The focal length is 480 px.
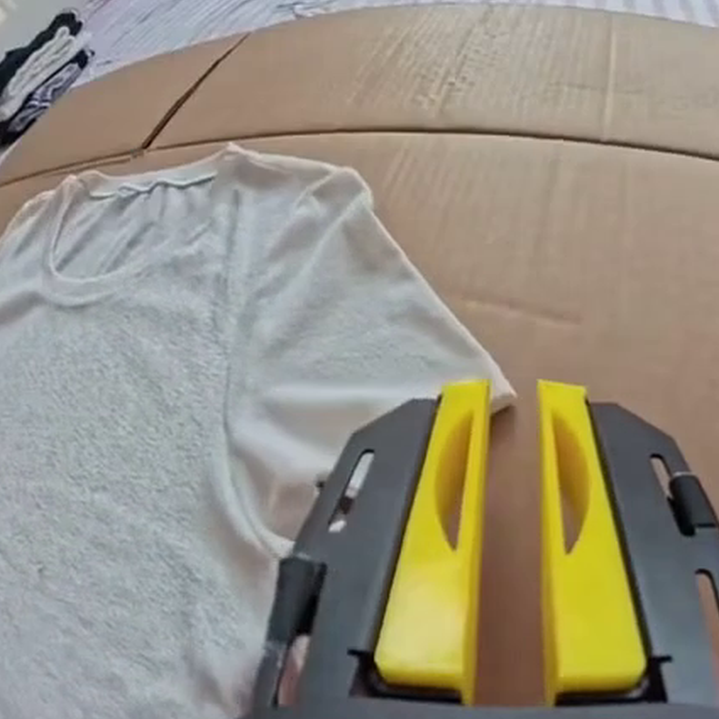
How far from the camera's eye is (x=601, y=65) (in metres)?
0.410

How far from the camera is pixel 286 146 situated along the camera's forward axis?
18.62 inches

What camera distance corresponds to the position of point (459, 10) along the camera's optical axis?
540mm

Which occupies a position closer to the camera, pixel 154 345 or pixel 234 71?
pixel 154 345

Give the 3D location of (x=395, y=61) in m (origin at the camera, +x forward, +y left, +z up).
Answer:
(0.504, -0.022, 0.344)

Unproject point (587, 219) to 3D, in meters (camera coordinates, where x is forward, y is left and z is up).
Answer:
(0.315, -0.162, 0.107)

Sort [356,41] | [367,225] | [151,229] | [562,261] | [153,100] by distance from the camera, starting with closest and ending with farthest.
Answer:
[562,261] → [367,225] → [151,229] → [356,41] → [153,100]

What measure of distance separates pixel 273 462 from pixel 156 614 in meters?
0.128

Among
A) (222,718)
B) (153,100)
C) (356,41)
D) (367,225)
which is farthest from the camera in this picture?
(153,100)

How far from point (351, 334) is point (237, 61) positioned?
558mm

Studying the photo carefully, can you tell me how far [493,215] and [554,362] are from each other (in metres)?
0.135

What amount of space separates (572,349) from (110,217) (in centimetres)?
51.1

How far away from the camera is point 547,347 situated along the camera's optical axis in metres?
0.276

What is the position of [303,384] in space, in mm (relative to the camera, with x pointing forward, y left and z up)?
(313, 36, -16)

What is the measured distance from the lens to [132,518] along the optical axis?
1.016 ft

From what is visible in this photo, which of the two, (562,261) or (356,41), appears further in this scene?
(356,41)

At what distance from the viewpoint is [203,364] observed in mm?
351

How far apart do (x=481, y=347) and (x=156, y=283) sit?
29.5cm

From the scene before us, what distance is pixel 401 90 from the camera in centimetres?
46.7

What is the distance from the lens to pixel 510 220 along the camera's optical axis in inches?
13.20

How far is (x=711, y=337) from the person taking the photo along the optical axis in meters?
0.240

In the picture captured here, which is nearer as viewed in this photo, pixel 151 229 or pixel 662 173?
pixel 662 173

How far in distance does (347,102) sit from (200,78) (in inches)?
12.44
